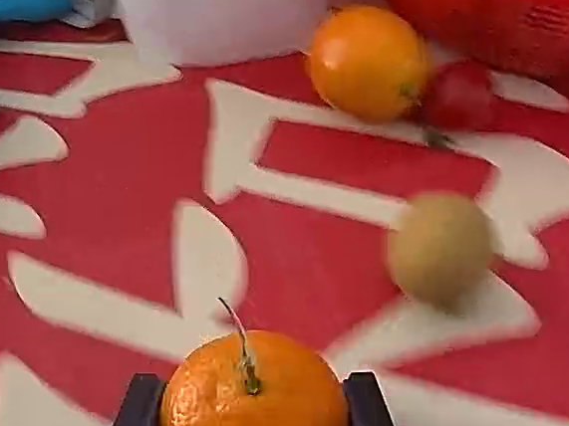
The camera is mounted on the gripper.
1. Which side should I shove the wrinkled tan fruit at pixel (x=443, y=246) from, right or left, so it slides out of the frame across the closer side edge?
left
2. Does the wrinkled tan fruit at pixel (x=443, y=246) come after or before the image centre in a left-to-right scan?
after
